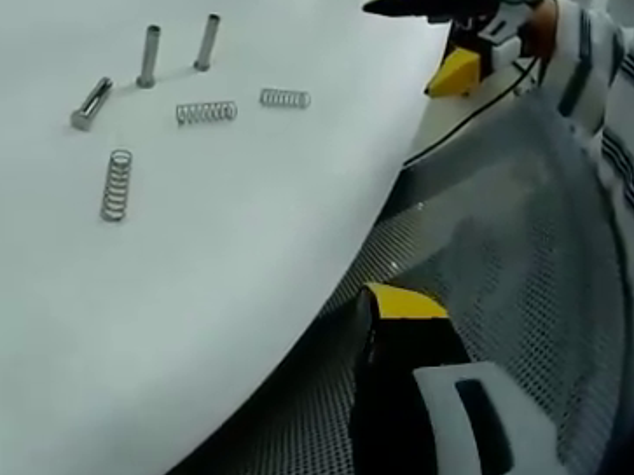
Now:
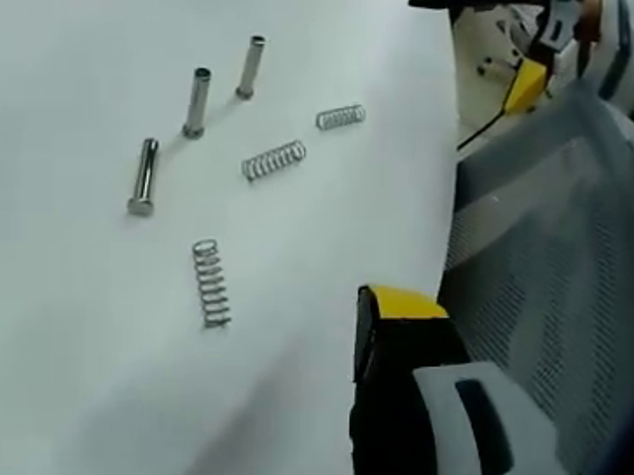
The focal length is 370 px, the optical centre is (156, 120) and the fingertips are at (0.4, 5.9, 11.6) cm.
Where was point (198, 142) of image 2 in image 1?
[147, 91]
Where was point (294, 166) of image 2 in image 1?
[224, 122]
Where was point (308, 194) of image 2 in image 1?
[231, 147]
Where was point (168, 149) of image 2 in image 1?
[120, 90]
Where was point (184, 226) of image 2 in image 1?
[113, 144]
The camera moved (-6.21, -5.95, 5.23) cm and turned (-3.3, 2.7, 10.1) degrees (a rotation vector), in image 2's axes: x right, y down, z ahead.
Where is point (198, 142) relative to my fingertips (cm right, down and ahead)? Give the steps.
In image 1: (147, 91)
Lens distortion: small
Corrected for the turn = (147, 91) rotated by (3.3, -2.7, -10.1) degrees = (123, 73)
Shift in x = 123 - 198 = -75 px
Pixels from centre = 123 - 156 = -33 px
Depth = (focal length * move right - pixels from centre * move ahead) / shift = (370 * (-6.21) - (-33) * 5.23) / (-75) = (-2297.7 - (-172.59)) / (-75) = -2125.11 / (-75) = 28.3 cm
Right of the camera = (x - centre x) * depth / focal length = (198 - 156) * 28.3 / 370 = 3.2 cm
Down from the camera = (y - centre y) * depth / focal length = (142 - 120) * 28.3 / 370 = 1.7 cm
From the fingertips = (right, down, depth) - fingertips = (3.2, 1.7, 28.3) - (0.4, 5.9, 11.6) = (2.8, -4.2, 16.7) cm
Between the fingers? no
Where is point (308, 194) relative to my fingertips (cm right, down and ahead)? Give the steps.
In image 1: (231, 147)
Lens distortion: too large to triangulate
Depth ≈ 25.1 cm
Right of the camera ≈ 11.1 cm
Down from the camera ≈ 5.5 cm
From the fingertips = (right, down, depth) - fingertips = (11.1, 5.5, 25.1) - (0.4, 5.9, 11.6) = (10.7, -0.4, 13.5) cm
Between the fingers? no
